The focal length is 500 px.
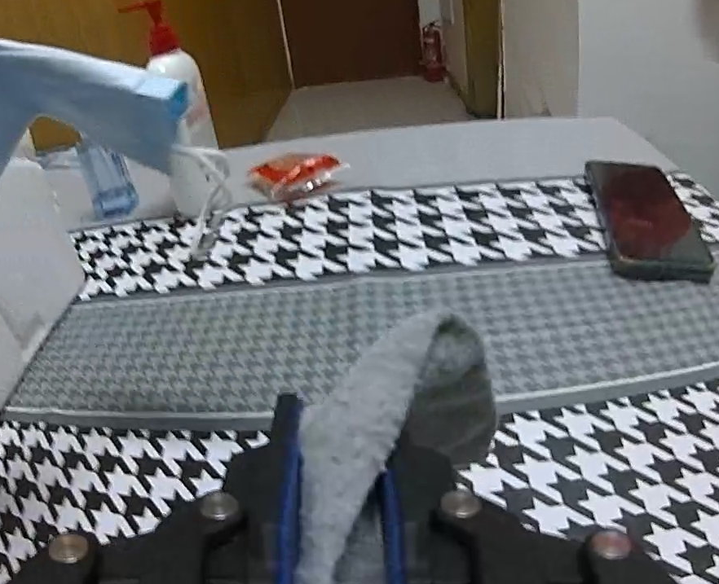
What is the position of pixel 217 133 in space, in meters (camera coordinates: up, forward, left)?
(0.694, 2.045, 0.618)

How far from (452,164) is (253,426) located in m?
0.319

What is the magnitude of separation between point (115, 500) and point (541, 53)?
65.45 inches

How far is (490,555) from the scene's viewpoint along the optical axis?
64mm

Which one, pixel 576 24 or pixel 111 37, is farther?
pixel 111 37

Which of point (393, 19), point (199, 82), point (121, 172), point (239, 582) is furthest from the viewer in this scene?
point (393, 19)

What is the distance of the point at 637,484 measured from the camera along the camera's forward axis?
0.602 ft

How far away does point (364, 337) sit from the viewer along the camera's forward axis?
0.282 meters

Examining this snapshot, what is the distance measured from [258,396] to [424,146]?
34.0 cm

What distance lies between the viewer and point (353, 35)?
3494mm

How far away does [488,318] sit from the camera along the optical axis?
28.3 cm

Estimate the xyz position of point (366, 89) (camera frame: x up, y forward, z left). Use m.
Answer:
(1.500, 3.491, -0.061)

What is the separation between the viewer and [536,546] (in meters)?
0.065

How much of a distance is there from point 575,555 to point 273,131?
3105 millimetres

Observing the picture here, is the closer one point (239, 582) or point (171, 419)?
point (239, 582)

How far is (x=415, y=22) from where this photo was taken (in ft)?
11.194

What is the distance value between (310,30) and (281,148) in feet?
11.424

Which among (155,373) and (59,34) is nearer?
(155,373)

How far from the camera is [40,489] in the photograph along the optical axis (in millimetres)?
209

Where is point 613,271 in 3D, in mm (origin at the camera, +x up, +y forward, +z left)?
(13, 302, -169)

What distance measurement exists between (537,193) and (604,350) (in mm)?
185

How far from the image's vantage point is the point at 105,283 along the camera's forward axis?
1.191ft

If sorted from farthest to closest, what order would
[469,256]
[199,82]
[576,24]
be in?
[576,24]
[199,82]
[469,256]
